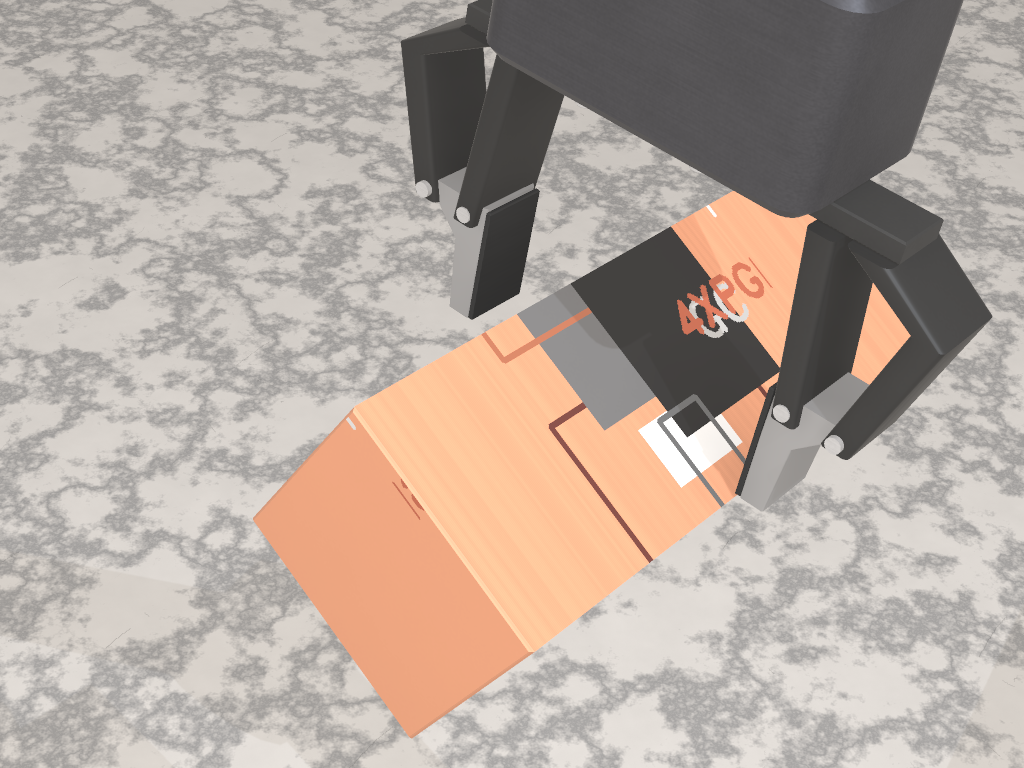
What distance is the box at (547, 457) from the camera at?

0.42 m

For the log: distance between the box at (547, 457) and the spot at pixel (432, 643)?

0.05 m

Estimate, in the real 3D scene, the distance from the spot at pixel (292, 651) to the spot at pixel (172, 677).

0.10 m

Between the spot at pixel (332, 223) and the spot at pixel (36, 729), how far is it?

0.80 m

